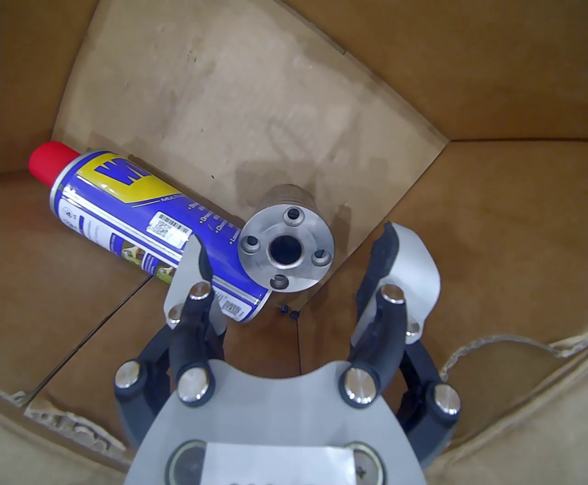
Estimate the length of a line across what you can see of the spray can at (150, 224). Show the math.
Physical size: about 5.9 cm
Opposite edges: (129, 260), (172, 187)
Size in pixels = sqrt((172 - 129)^2 + (260 - 187)^2) = 85 px
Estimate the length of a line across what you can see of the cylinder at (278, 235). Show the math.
Physical size: about 5.3 cm
Opposite edges: (251, 217), (329, 268)
Size in pixels = sqrt((329 - 251)^2 + (268 - 217)^2) = 93 px
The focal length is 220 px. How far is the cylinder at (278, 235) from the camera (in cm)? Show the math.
Depth = focal length * physical size / size in pixels = 220 * 5.3 / 93 = 12.5 cm
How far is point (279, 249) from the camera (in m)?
0.127
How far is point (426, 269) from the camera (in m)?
0.083
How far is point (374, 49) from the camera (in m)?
0.133
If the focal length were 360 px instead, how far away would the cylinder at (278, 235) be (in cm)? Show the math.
Depth = focal length * physical size / size in pixels = 360 * 5.3 / 93 = 20.5 cm
